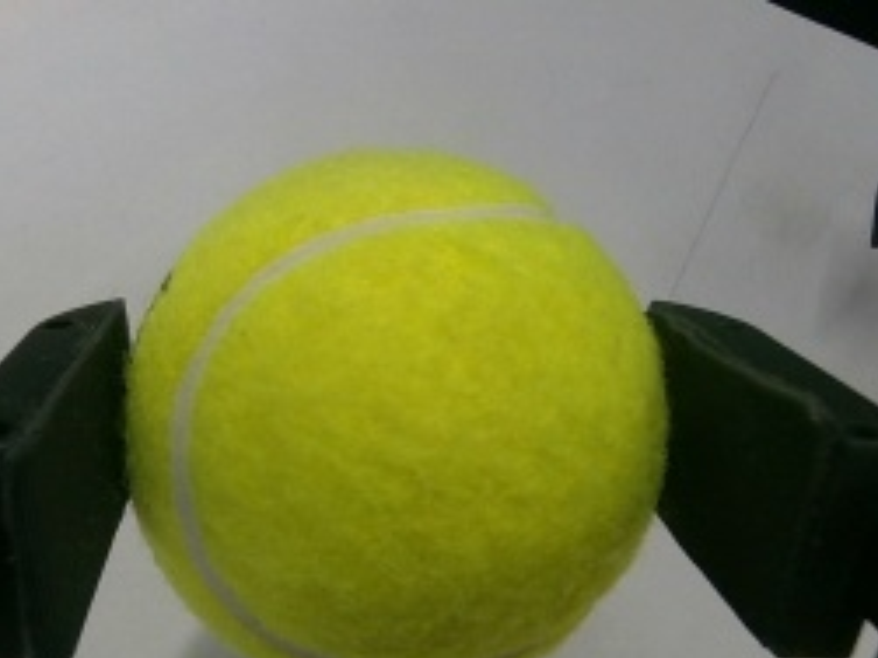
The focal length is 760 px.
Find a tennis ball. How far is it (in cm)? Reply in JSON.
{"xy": [393, 425], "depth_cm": 7.9}
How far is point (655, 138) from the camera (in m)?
0.284
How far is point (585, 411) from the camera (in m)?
0.084
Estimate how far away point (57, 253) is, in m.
0.204
